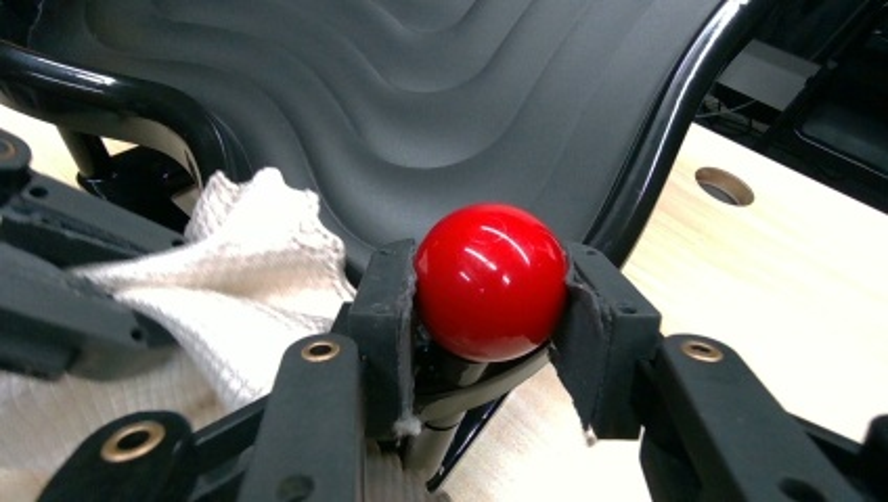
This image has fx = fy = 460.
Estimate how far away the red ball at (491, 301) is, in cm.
9.1
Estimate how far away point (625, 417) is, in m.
0.075
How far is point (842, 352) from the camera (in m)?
0.279
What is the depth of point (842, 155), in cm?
93.7
